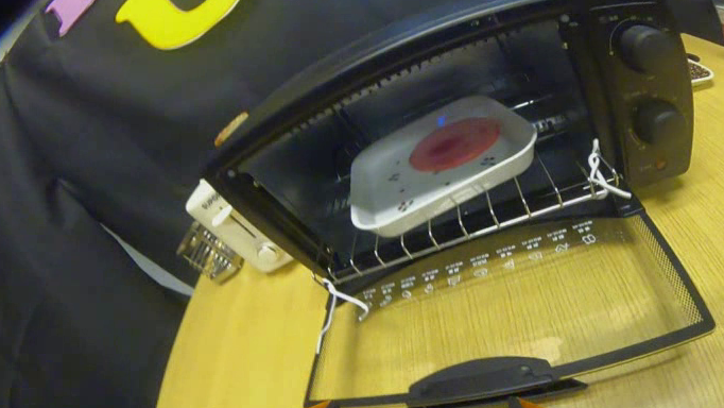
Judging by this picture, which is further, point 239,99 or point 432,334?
point 239,99

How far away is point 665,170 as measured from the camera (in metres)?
0.174

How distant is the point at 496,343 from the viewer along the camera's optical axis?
179 mm

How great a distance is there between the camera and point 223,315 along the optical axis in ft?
1.284

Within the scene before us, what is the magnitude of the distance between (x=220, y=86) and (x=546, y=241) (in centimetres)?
68.3

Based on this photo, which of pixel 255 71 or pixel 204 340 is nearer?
pixel 204 340

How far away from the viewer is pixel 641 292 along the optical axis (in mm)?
145

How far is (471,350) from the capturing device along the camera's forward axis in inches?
7.29

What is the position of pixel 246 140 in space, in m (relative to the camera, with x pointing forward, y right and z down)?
(0.208, -0.075, -0.049)

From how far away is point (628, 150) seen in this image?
17.8 centimetres

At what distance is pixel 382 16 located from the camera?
53.8 cm

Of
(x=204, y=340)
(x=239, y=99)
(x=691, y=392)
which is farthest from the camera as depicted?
(x=239, y=99)

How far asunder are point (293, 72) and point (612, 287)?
0.648m

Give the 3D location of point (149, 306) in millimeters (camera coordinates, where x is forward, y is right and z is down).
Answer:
(702, -555, 251)

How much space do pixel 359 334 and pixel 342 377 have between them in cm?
4.2

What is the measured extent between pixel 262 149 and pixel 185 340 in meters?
0.379

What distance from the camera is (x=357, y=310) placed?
267 mm
